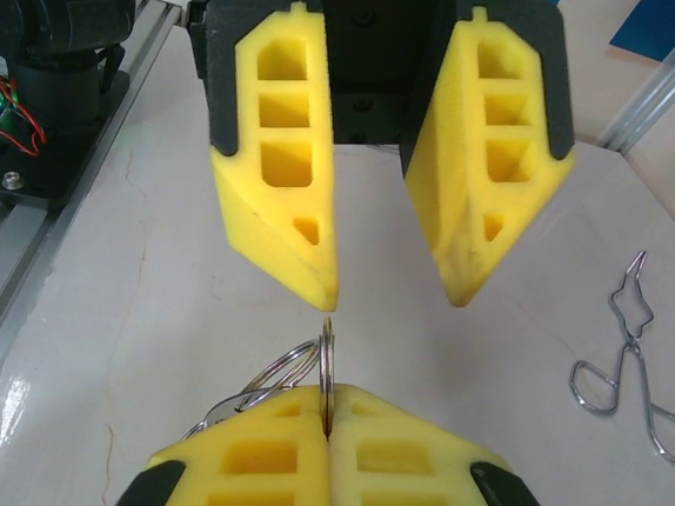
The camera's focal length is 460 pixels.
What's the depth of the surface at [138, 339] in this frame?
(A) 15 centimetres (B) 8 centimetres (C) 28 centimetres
(C) 28 centimetres

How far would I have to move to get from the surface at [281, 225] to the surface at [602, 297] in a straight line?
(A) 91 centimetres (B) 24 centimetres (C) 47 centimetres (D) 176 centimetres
(C) 47 centimetres

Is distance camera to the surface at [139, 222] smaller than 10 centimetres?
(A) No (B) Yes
(A) No

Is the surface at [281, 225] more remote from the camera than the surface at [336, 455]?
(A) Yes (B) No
(A) Yes

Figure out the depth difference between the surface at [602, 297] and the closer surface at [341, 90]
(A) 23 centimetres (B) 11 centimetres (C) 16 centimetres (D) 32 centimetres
(D) 32 centimetres

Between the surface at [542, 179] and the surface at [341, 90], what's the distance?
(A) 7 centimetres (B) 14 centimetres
(A) 7 centimetres

